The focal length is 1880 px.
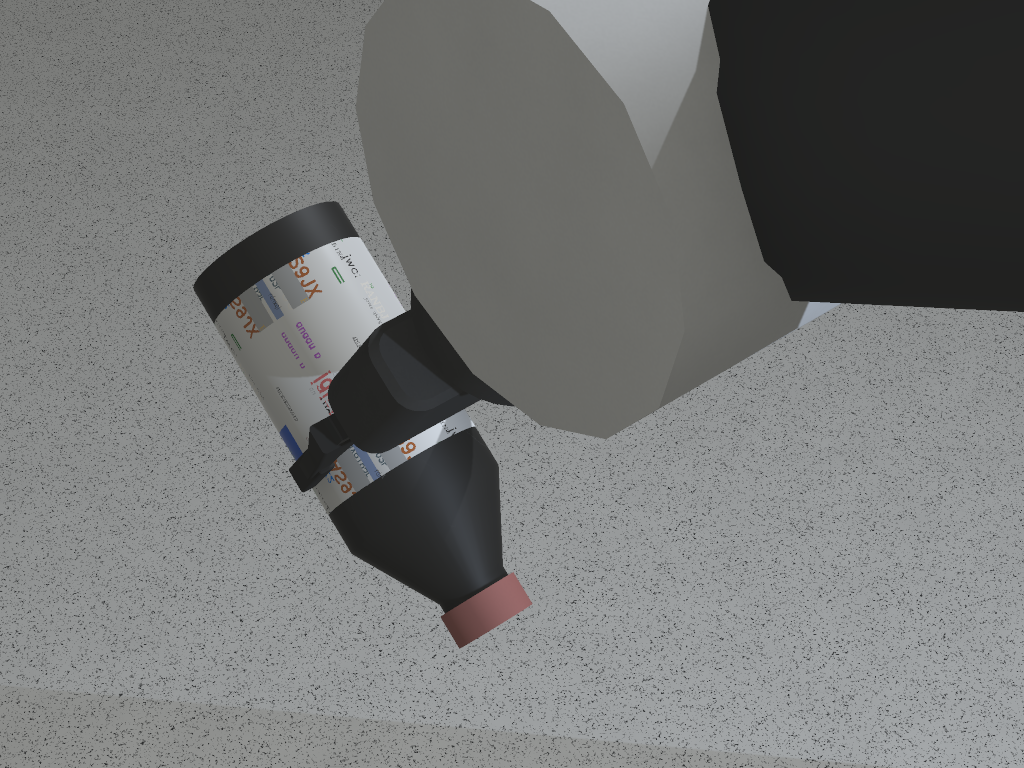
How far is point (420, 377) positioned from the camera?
0.540m

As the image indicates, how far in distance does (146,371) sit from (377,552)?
1.480m

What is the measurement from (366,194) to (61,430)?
1.773 feet

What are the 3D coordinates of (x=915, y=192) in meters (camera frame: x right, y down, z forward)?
(0.073, -0.034, 0.339)

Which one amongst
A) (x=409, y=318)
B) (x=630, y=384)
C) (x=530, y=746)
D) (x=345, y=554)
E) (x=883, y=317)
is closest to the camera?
(x=630, y=384)

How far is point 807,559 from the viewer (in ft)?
6.085

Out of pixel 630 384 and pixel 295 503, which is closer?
pixel 630 384

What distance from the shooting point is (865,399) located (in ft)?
6.709

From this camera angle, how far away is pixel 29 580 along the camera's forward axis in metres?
1.831

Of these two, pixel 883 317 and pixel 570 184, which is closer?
pixel 570 184

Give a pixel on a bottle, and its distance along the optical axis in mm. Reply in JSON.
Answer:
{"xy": [401, 494], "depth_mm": 635}

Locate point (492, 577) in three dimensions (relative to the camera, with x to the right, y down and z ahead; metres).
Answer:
(-0.007, 0.067, 0.651)

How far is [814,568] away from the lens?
1845 mm

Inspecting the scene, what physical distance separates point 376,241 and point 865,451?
25.87 inches

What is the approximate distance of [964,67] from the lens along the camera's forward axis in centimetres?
32.3

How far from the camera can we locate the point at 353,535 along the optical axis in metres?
0.647

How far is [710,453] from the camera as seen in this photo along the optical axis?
1976mm

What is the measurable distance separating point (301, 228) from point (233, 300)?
0.034 metres
